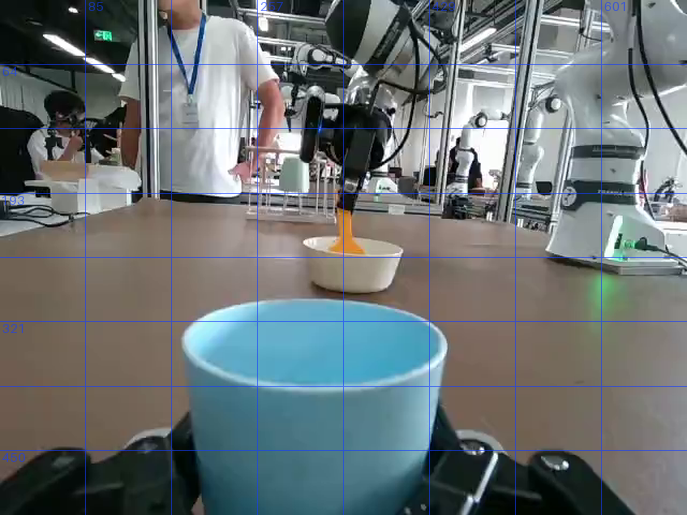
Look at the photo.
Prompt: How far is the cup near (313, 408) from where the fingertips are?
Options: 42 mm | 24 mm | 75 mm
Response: 75 mm

